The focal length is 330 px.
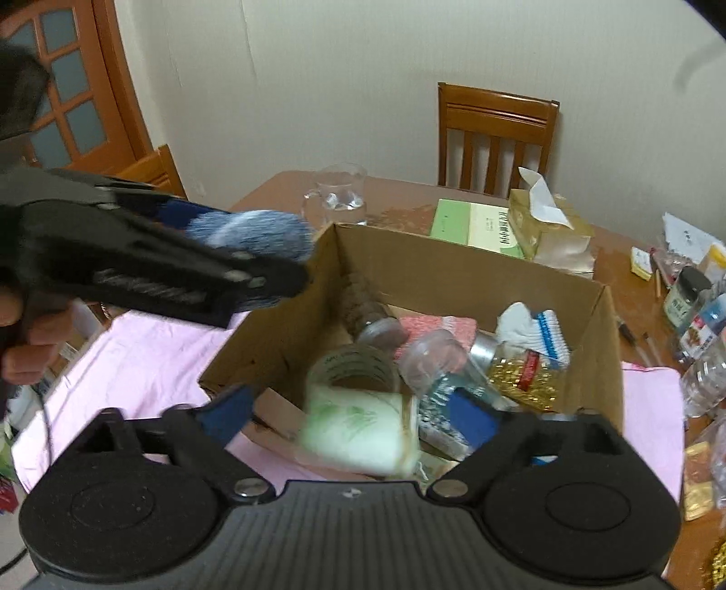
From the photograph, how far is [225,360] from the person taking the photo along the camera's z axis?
24.3 centimetres

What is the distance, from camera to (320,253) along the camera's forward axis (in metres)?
0.338

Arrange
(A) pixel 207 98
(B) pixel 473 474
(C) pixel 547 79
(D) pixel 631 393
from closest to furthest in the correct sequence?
1. (B) pixel 473 474
2. (D) pixel 631 393
3. (C) pixel 547 79
4. (A) pixel 207 98

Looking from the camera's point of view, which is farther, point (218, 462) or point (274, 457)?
point (274, 457)

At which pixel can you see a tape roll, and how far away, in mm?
[354,366], 322 mm

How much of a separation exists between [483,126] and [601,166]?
1.401ft

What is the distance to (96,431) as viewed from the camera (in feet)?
0.217

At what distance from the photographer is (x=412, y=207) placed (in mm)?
560

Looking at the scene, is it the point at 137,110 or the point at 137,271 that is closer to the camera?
the point at 137,271

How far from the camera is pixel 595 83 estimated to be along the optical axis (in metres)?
0.631

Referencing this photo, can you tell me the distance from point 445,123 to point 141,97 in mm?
1690

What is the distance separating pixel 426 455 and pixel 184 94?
1.868m

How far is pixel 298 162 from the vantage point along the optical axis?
1.365 metres

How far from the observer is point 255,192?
2.211 ft

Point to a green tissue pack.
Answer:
[359,438]

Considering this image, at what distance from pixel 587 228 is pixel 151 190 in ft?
1.510

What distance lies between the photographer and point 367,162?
1.228 meters

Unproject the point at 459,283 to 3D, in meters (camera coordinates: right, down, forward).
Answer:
(0.108, -0.028, 0.325)

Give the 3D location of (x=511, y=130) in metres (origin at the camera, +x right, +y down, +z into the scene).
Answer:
(0.491, -0.558, 0.844)
